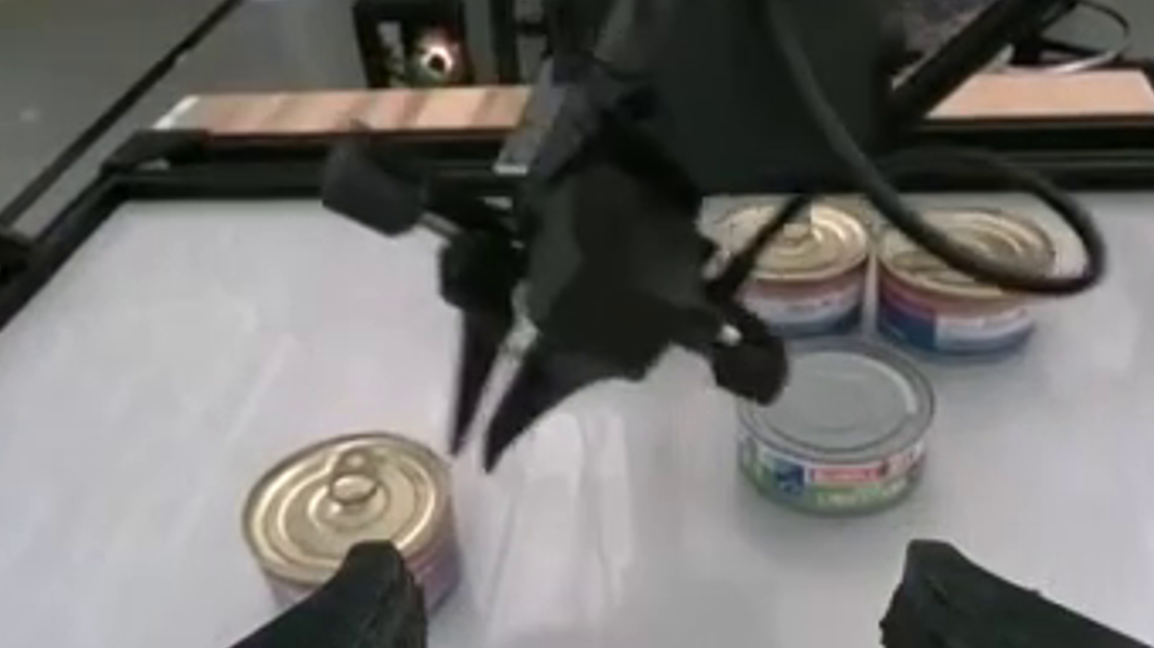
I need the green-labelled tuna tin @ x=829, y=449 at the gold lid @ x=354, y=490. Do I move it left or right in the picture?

Left.

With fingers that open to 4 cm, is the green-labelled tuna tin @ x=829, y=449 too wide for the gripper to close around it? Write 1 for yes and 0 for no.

1

